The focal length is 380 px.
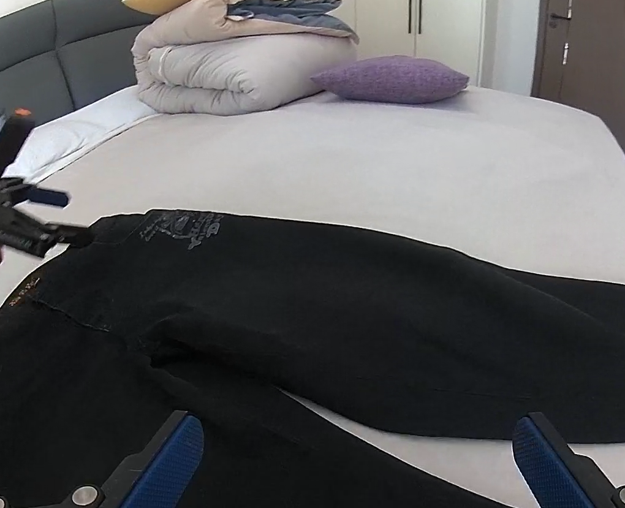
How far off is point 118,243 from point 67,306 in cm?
13.2

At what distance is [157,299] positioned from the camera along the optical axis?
401 millimetres

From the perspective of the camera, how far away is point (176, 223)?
545 millimetres

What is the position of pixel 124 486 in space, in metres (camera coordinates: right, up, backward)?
(-0.050, -0.054, -0.074)

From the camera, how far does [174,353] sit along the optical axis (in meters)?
0.342

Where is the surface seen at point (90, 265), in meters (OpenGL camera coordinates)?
(-0.335, -0.003, -0.505)

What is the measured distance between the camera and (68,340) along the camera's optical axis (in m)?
0.382

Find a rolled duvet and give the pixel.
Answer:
(228,59)

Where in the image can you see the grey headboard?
(1, 65)

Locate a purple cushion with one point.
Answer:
(390, 78)

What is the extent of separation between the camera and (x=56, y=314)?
1.408 feet

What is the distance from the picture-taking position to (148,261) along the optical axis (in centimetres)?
47.7

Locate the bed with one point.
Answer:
(430, 157)

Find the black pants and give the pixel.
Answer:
(344, 310)

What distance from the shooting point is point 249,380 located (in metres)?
0.311

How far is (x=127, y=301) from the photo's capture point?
1.368 feet
